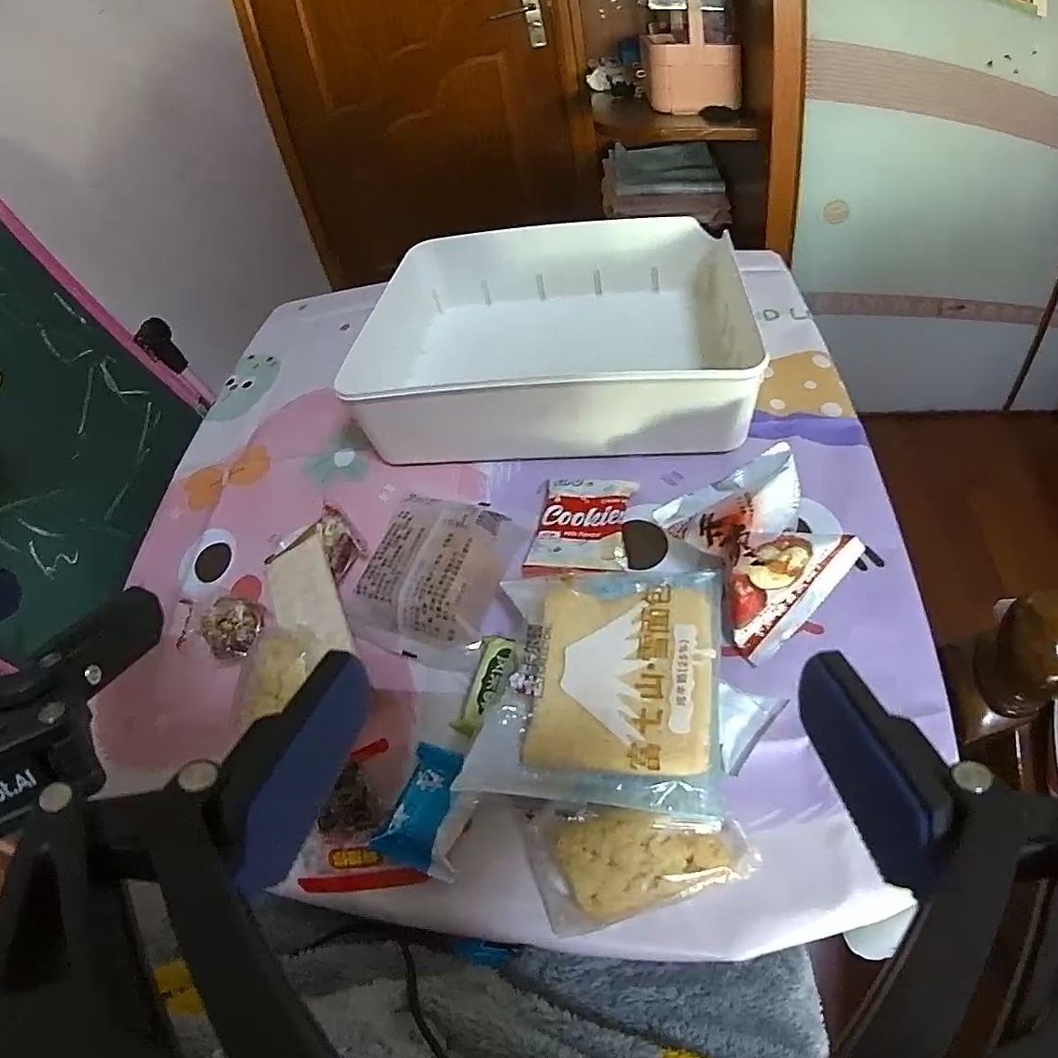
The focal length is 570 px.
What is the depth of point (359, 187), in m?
1.444
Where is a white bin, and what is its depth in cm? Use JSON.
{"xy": [599, 335], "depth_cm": 53.4}
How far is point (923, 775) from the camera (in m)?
0.068
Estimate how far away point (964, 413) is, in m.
1.300
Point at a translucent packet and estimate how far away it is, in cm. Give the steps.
Position in the image: (604, 711)
Edge pixels: (502, 695), (717, 695)
Size in the image = 717 − 502 = 215 px
True size ≈ 11.0 cm
Distance from the camera = focal length × true size / size in the image = 570 × 11.0 / 215 = 29.2 cm
